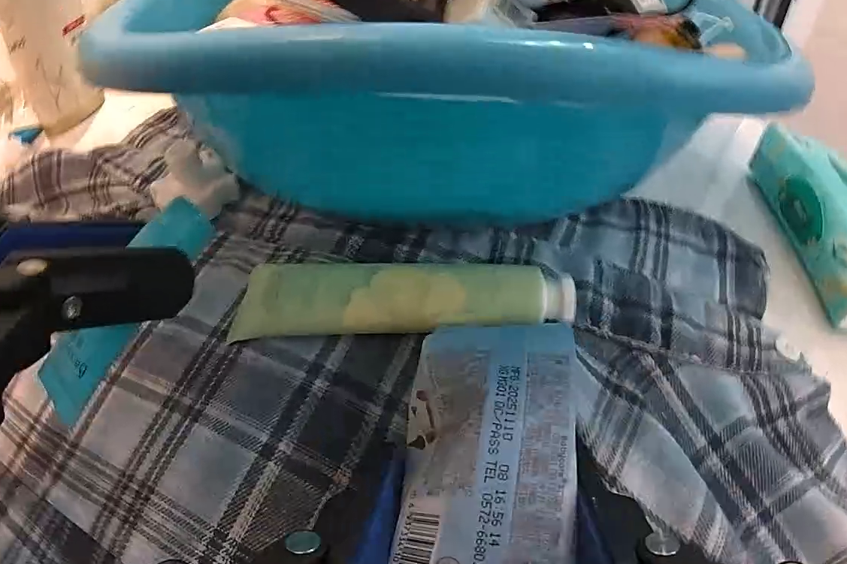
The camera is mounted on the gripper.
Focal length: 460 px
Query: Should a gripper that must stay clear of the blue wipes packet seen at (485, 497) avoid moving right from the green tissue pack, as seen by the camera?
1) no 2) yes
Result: 1)
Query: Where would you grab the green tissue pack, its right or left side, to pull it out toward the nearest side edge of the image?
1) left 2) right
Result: 2)
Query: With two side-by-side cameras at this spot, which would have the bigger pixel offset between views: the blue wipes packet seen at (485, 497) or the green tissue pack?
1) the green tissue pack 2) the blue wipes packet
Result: 2)
